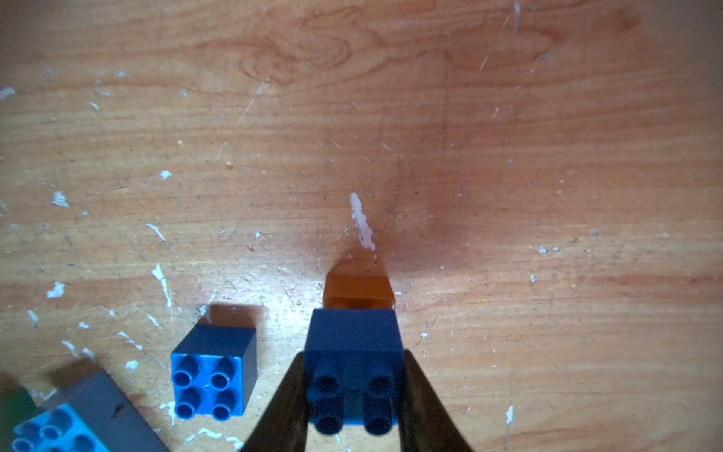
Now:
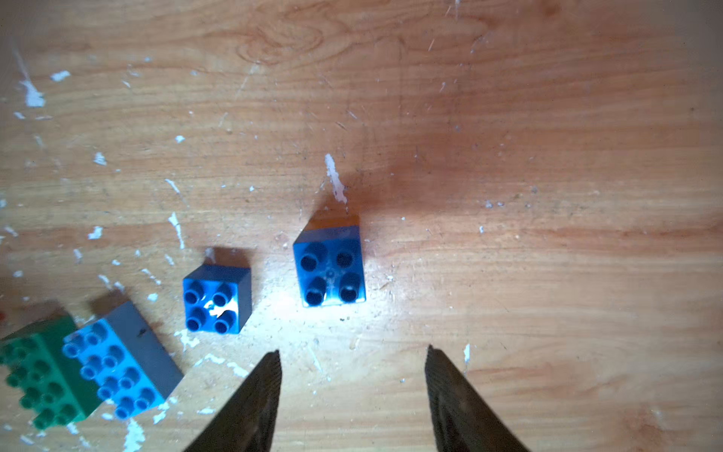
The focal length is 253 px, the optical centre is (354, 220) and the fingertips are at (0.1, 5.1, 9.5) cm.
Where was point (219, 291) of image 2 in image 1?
[218, 370]
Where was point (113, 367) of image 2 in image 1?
out of view
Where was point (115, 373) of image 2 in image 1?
out of view
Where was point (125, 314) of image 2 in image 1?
[96, 391]
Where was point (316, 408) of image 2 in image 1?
out of view
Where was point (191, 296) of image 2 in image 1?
[182, 377]
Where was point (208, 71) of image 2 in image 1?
[203, 91]
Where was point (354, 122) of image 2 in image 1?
[386, 155]
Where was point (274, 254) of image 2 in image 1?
[285, 311]
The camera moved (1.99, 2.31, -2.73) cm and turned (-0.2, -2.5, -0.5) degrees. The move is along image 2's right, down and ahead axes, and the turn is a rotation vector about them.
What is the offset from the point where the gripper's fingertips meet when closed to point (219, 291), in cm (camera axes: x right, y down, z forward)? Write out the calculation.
Match in image 1: (218, 370)
Lens distortion: small
Without the rotation = (218, 370) rotated by (0.2, 2.5, 0.5) degrees = (231, 364)
Shift in y = 364 − 291 = 73 px
Pixels from centre = 364 − 220 = 144 px
Depth = (focal length × move down − pixels from centre × move ahead) ÷ shift = (253 × 2.31 − 144 × (-2.73)) ÷ 73 = (584.43 − (-393.12)) ÷ 73 = 977.55 ÷ 73 = 13.4 cm
Right of the camera ≈ -7.1 cm
Down from the camera ≈ 3.5 cm
From the fingertips = (right, down, depth) − fingertips = (-7.1, 3.5, 13.4) − (0.1, 5.1, 9.5) = (-7.2, -1.6, 3.9) cm
Would the fingertips close on that exact spot? no
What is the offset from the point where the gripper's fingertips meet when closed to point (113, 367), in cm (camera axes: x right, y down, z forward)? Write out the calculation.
Match in image 1: out of view, so can't triangulate
Depth by eye ≈ 15.3 cm
Right of the camera ≈ -14.6 cm
Down from the camera ≈ 8.3 cm
From the fingertips = (right, down, depth) − fingertips = (-14.6, 8.3, 15.3) − (0.1, 5.1, 9.5) = (-14.7, 3.2, 5.8) cm
Would the fingertips close on that exact spot? no
